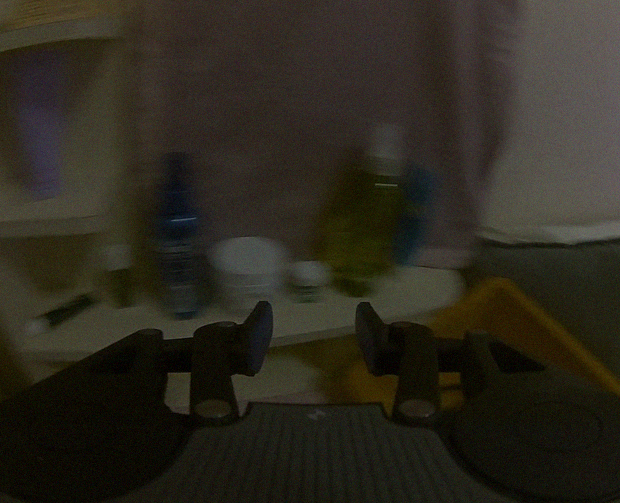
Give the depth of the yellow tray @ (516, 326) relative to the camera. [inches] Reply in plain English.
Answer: The distance from the camera to the yellow tray @ (516, 326) is 13.0 in.
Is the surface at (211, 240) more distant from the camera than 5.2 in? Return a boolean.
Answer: true
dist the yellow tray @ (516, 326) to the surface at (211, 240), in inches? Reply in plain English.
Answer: In the real scene, the yellow tray @ (516, 326) and the surface at (211, 240) are separated by 13.2 in, point to point.
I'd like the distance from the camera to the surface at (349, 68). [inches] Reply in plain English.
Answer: The scene depth at the surface at (349, 68) is 11.0 in.
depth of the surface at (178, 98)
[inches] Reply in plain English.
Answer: The surface at (178, 98) has a depth from the camera of 9.8 in.
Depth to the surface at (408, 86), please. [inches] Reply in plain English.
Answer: The surface at (408, 86) lies at roughly 12.0 in from the camera.
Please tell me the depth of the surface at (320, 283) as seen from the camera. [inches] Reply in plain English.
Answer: The surface at (320, 283) sits 13.7 in from the camera.
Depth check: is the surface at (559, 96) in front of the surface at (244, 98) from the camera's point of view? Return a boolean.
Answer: false
